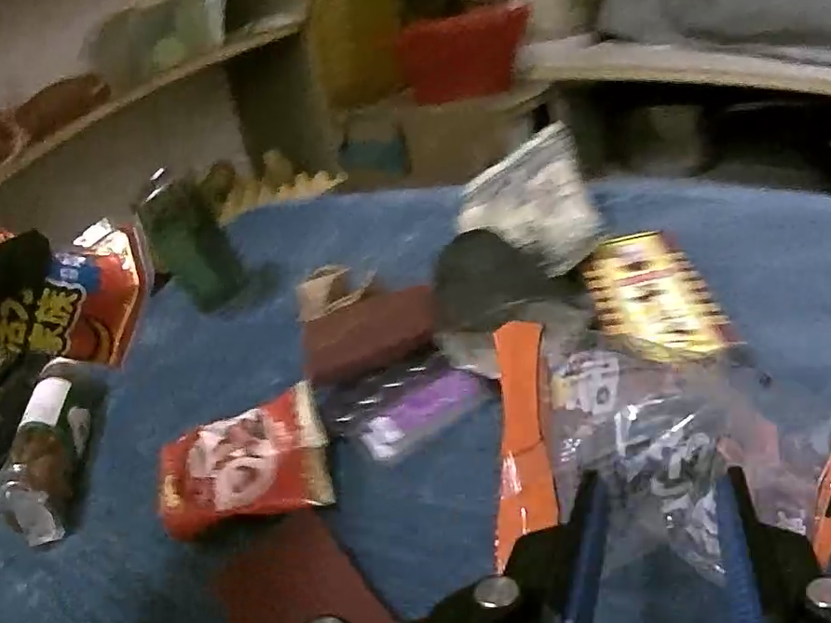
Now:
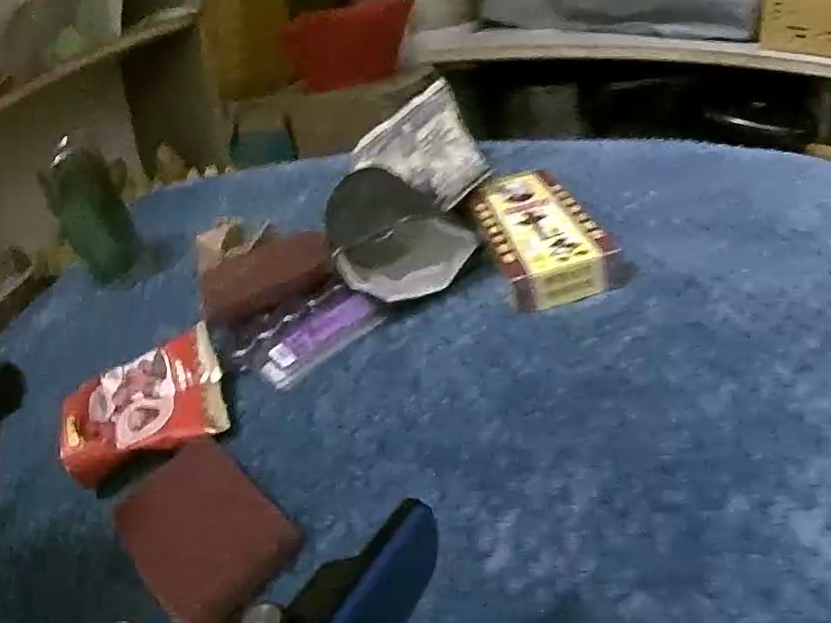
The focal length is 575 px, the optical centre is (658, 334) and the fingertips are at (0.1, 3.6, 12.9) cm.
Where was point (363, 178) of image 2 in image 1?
[472, 244]
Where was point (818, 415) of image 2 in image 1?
out of view
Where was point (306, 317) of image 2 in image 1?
[412, 385]
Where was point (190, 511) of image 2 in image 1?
[291, 584]
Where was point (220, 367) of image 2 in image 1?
[323, 432]
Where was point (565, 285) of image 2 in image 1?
[682, 374]
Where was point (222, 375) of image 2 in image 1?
[324, 441]
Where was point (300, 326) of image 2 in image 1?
[406, 396]
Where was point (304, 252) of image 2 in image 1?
[411, 313]
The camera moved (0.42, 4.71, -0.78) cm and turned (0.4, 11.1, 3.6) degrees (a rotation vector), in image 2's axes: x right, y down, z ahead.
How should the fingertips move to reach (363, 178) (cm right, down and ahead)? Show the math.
In image 1: (472, 244)
Lens distortion: too large to triangulate
Depth by eye ≈ 27.5 cm
Right of the camera ≈ -16.1 cm
Down from the camera ≈ -8.5 cm
Offset = (right, down, depth) - fingertips = (-16.1, -8.5, 27.5) - (0.1, 3.6, 12.9) = (-16.2, -12.1, 14.6) cm
Would closing now pinch that exact spot? no
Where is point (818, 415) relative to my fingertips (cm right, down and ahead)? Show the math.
In image 1: out of view, so can't triangulate
Depth by eye ≈ 21.7 cm
Right of the camera ≈ 6.2 cm
Down from the camera ≈ 3.2 cm
Offset = (right, down, depth) - fingertips = (6.2, 3.2, 21.7) - (0.1, 3.6, 12.9) = (6.1, -0.4, 8.8) cm
Would closing now pinch that exact spot? no
